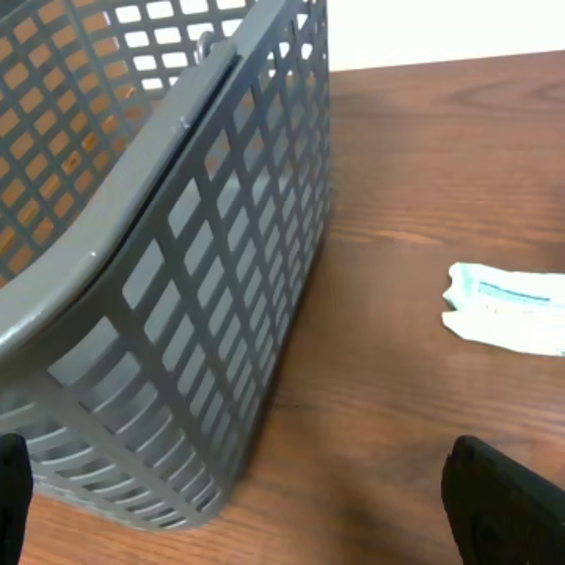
how far forward along the gripper's pointing direction is the basket near (29, 211) relative to the finger tips
A rough figure will do.
Approx. 37 centimetres.
Where does the basket near (29, 211) sit laterally compared with the fingertips? A rough figure will do.
Left by 19 centimetres.
